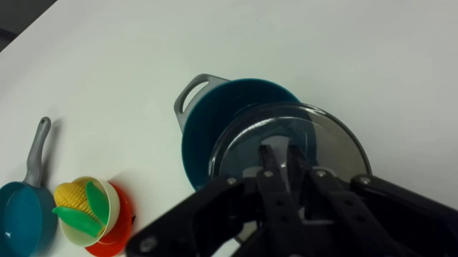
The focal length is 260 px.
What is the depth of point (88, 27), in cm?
39.1
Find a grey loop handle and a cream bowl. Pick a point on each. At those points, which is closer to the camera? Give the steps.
Grey loop handle: at (215, 81), depth ≈ 22.4 cm
Cream bowl: at (114, 203), depth ≈ 30.9 cm
Compare the depths: 22.4 < 30.9
Closer: grey loop handle
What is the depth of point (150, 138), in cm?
33.7
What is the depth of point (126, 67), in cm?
36.1
